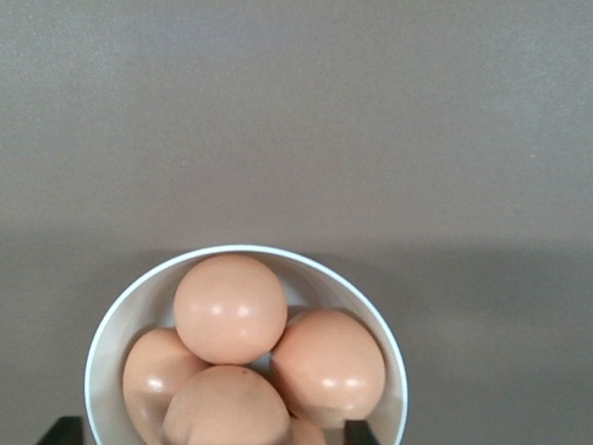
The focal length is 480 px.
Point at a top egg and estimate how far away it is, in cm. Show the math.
Position in the image: (228, 435)
Edge pixels: (162, 443), (292, 443)
Size in the image = 292 - 162 = 130 px
Real size: about 4.3 cm
Depth = focal length * real size / size in the image = 480 * 4.3 / 130 = 15.9 cm
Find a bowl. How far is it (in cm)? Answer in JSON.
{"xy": [99, 373], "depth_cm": 18.2}
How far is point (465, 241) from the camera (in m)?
0.200
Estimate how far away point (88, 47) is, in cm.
19.2
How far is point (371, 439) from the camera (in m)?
0.133
